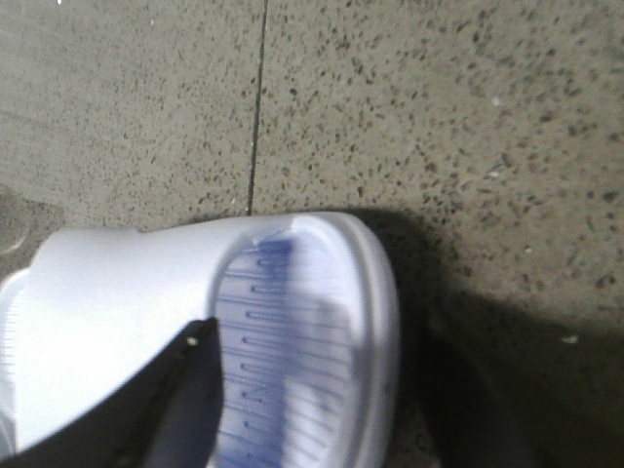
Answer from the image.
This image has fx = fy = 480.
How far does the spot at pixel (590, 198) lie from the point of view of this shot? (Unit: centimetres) approx. 11.3 cm
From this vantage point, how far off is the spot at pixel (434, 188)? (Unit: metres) approx. 0.140 m
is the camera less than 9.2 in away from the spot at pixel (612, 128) yes
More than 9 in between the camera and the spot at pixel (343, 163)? no
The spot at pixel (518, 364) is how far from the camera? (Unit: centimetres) approx. 8.7 cm
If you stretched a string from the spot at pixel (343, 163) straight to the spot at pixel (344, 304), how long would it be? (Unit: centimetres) approx. 6.3 cm
